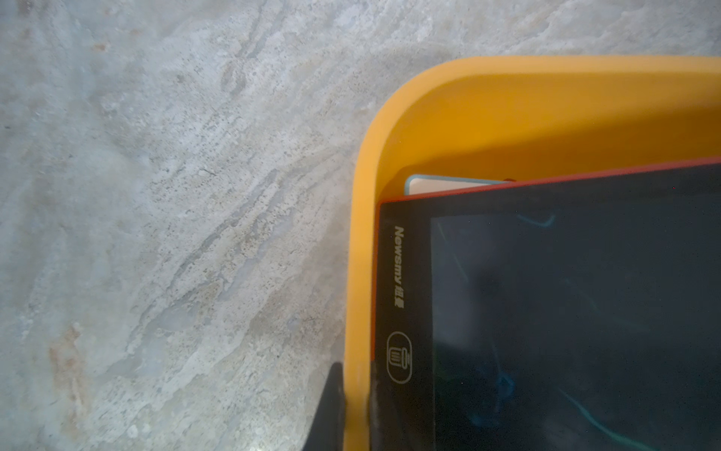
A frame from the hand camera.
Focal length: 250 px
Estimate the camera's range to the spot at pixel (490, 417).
11.5 centimeters.
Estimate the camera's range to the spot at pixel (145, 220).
15.7 centimeters.
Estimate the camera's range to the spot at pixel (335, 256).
15.5 centimeters.
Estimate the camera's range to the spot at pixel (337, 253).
15.5 centimeters.
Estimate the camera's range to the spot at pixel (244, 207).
15.9 centimeters.
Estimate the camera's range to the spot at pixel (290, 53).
17.7 centimeters.
